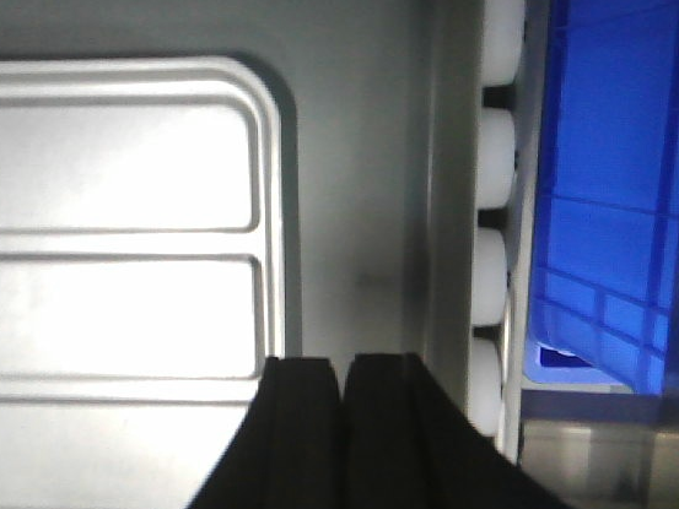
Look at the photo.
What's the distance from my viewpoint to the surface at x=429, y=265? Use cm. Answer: approx. 19.0cm
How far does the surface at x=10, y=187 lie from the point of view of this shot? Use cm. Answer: approx. 18.9cm
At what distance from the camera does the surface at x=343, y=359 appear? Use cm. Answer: approx. 19.8cm
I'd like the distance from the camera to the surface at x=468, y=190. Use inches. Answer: approx. 6.7in
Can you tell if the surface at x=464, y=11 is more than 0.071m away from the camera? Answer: yes
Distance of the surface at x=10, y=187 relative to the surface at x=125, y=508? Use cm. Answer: approx. 11.1cm
